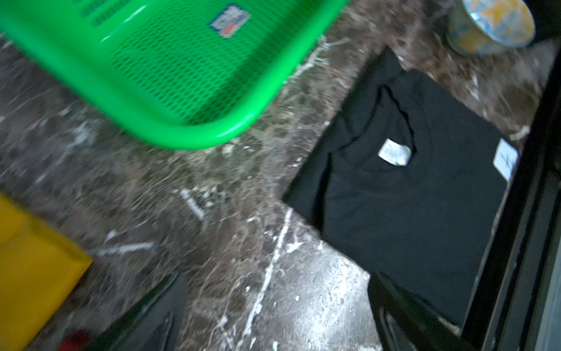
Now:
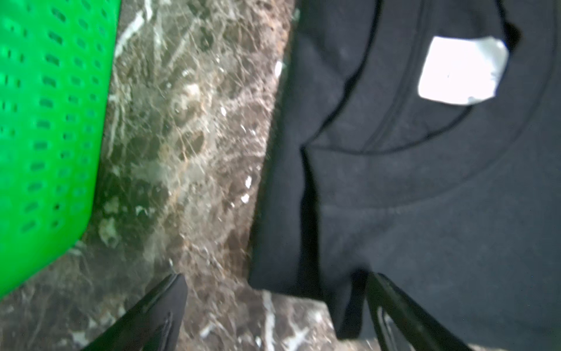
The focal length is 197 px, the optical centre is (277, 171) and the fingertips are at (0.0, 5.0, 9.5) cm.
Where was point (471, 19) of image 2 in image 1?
[402, 138]
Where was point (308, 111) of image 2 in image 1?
[336, 140]
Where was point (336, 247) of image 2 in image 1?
[333, 194]
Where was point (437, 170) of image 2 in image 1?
[381, 185]
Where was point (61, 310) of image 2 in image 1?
[184, 174]
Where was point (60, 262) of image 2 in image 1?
[197, 152]
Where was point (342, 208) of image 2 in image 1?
[340, 179]
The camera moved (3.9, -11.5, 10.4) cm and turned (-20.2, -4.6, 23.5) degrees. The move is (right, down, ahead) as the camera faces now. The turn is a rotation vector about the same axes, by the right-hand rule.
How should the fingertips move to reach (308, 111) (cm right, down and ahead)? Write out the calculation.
In image 1: (336, 140)
Lens distortion: small
Corrected for the turn = (336, 140) rotated by (20.2, 4.6, -23.5) degrees = (328, 31)
Shift in y = 31 - 111 = -80 px
Pixels from centre = 31 - 171 = -140 px
Depth = (focal length · move down - pixels from centre · move ahead) / shift = (197 · (-11.5) - (-140) · 10.4) / (-80) = (-2265.5 - (-1456)) / (-80) = -809.5 / (-80) = 10.1 cm
Right of the camera ≈ 1.6 cm
Down from the camera ≈ -2.9 cm
Offset = (right, down, depth) - fingertips = (1.6, -2.9, 10.1) - (0.0, 5.0, 9.5) = (1.6, -7.9, 0.6) cm
Is that point where the fingertips would close? no
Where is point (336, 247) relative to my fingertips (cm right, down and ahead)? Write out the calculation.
In image 1: (333, 194)
Lens distortion: small
Corrected for the turn = (333, 194) rotated by (20.2, 4.6, -23.5) degrees = (343, 95)
Shift in y = 95 - 247 = -152 px
Pixels from centre = 95 - 171 = -76 px
Depth = (focal length · move down - pixels from centre · move ahead) / shift = (197 · (-11.5) - (-76) · 10.4) / (-152) = (-2265.5 - (-790.4)) / (-152) = -1475.1 / (-152) = 9.7 cm
Right of the camera ≈ 2.9 cm
Down from the camera ≈ 3.6 cm
Offset = (right, down, depth) - fingertips = (2.9, 3.6, 9.7) - (0.0, 5.0, 9.5) = (2.9, -1.4, 0.2) cm
Is that point where the fingertips would close? maybe
